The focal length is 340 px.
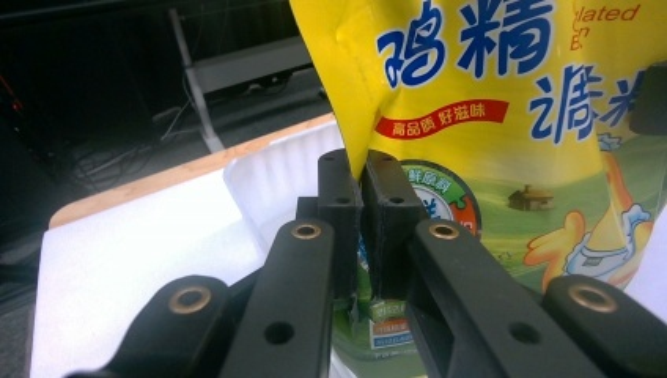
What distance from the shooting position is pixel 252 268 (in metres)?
0.28

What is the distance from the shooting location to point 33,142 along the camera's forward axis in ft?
4.30

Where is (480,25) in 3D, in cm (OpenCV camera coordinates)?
(4.4, -4.9, 10.1)

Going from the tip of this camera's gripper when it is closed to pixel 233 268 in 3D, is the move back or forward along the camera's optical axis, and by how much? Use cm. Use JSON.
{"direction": "forward", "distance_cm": 16.8}

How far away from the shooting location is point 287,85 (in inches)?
87.46

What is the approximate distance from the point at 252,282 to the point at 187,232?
0.884 feet

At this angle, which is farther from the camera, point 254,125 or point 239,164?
point 254,125

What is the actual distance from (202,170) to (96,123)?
4.911 ft

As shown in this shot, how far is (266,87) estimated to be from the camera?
2214 millimetres

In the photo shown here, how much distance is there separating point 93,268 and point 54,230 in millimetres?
83

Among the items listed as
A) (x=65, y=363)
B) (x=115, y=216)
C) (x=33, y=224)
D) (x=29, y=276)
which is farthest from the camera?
(x=33, y=224)

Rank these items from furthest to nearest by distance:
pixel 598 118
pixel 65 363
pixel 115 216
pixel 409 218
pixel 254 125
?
pixel 254 125
pixel 115 216
pixel 65 363
pixel 598 118
pixel 409 218

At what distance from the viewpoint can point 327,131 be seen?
26.5 centimetres

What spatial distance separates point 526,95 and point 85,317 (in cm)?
30.6

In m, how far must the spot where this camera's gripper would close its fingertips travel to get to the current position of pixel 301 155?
0.16

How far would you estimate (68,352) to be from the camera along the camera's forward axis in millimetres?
228

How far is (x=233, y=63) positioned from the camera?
1646mm

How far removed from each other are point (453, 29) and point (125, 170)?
1.78 m

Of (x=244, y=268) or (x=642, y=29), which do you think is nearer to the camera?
(x=642, y=29)

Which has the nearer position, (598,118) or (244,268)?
(598,118)

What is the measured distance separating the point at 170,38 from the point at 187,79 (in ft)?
0.60

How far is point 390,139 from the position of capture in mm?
109

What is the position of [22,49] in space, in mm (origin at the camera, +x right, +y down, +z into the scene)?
(-1198, -538, 1309)

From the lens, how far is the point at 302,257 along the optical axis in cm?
6.7

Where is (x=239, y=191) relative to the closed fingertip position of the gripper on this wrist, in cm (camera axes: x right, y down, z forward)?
(-6.9, 0.6, 12.5)

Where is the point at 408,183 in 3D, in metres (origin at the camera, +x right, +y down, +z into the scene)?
(0.020, -0.002, 0.091)

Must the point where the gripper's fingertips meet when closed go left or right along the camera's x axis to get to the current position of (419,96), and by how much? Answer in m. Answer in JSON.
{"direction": "right", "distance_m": 0.021}
